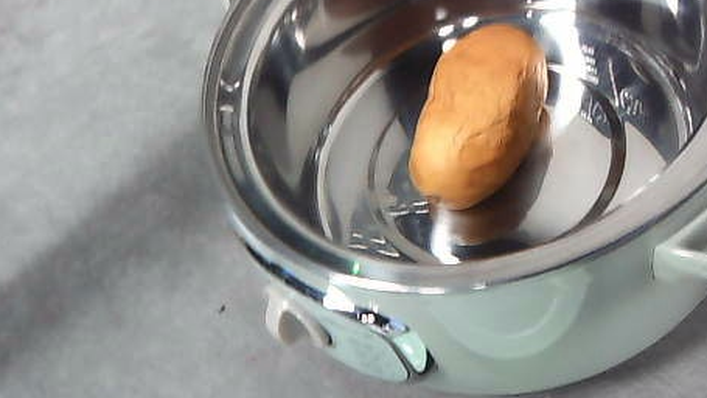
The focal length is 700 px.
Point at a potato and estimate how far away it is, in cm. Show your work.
Position in the image: (477, 126)
Edge pixels: (453, 209), (509, 26)
Span in the image = √((509 − 453)² + (209 − 26)²) = 191 px
Real span ≈ 8.9 cm
Distance = focal length × real span ÷ span in the image = 700 × 8.9 ÷ 191 = 32.6 cm
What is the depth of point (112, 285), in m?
0.47
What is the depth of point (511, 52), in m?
0.33
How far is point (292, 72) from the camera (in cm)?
37.1
